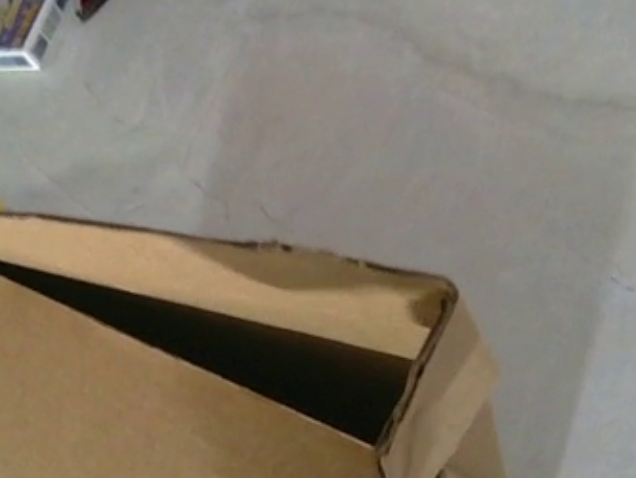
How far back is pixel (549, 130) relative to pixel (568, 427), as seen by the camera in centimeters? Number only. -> 5.4
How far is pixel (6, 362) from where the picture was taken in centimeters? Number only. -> 15.3
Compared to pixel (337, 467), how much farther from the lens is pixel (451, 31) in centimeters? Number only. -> 23.7
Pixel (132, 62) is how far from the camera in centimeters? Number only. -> 42.4
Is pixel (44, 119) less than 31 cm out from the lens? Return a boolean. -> False
